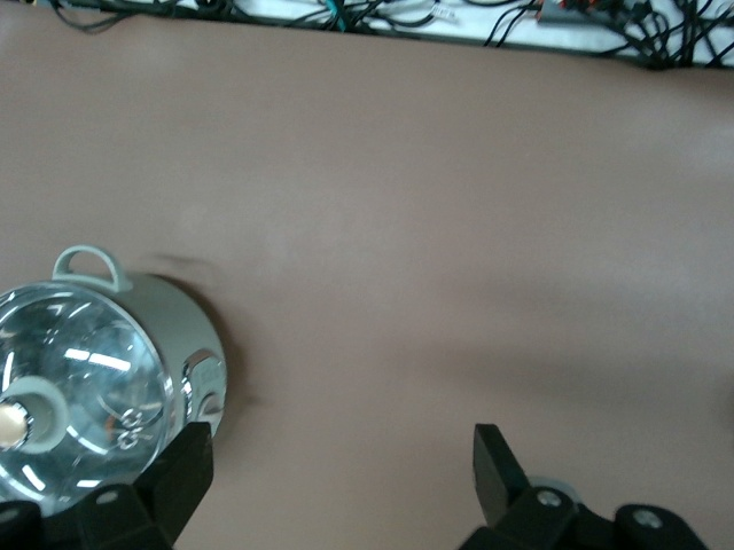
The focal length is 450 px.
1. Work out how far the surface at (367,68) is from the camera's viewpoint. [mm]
I'd say 521 mm.
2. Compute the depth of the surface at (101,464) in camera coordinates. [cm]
It's 48.5 cm away.
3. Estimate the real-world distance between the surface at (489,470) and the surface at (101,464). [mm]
They're about 509 mm apart.
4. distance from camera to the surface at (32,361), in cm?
48.1 cm, roughly.
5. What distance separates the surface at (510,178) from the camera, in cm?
Depth: 50.7 cm.
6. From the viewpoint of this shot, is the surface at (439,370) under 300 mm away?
no
